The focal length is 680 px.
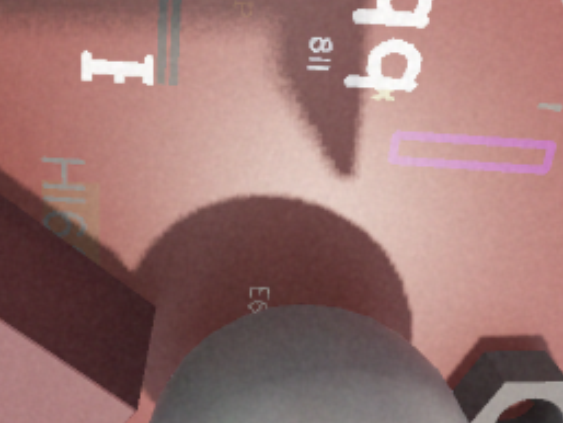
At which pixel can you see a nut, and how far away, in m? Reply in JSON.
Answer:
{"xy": [511, 384], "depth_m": 0.159}

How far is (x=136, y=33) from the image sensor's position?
0.452 feet

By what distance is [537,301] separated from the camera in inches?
6.59

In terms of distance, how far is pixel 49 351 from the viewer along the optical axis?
0.380ft

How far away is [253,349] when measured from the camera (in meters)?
0.12

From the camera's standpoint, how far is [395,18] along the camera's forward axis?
14.2cm

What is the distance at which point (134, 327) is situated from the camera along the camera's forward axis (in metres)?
0.14

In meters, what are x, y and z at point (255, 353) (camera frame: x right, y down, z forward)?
(-0.005, 0.026, 0.121)

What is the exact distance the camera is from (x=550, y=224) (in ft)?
0.53

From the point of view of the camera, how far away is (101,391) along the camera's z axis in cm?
11.9
